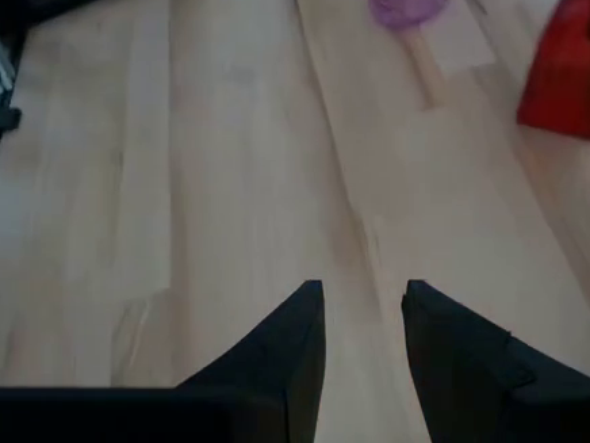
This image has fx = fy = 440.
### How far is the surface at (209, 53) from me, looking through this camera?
425 mm.

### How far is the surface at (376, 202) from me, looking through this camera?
293 mm.

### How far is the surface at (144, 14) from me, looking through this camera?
496 mm.

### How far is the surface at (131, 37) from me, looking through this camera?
481 mm.

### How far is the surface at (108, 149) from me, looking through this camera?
405 mm.

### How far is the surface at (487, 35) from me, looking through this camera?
329 mm.

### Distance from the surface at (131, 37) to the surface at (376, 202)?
349 mm.

